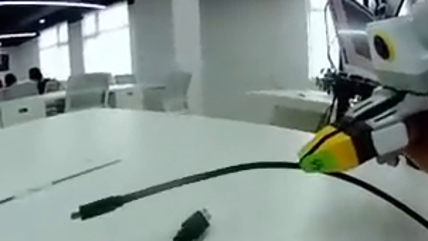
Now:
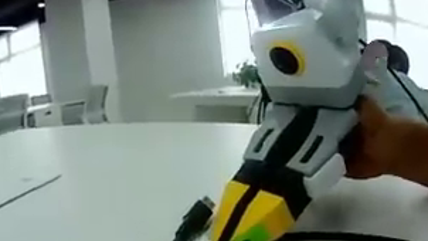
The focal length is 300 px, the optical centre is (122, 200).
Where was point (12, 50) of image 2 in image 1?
[99, 27]
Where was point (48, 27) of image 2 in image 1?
[137, 9]
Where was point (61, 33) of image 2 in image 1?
[149, 16]
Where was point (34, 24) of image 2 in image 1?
[123, 5]
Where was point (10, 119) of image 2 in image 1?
[90, 96]
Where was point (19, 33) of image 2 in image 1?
[107, 12]
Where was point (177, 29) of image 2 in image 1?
[266, 25]
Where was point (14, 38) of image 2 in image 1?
[103, 17]
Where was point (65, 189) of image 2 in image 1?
[121, 174]
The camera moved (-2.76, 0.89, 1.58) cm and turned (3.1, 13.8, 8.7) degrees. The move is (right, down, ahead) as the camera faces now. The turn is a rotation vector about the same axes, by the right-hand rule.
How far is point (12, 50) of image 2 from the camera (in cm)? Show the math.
Match in image 1: (99, 27)
Lens distortion: too large to triangulate
Depth ≈ 528.5 cm
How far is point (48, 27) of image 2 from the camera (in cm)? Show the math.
Match in image 1: (137, 9)
Lens distortion: too large to triangulate
Depth ≈ 395.5 cm
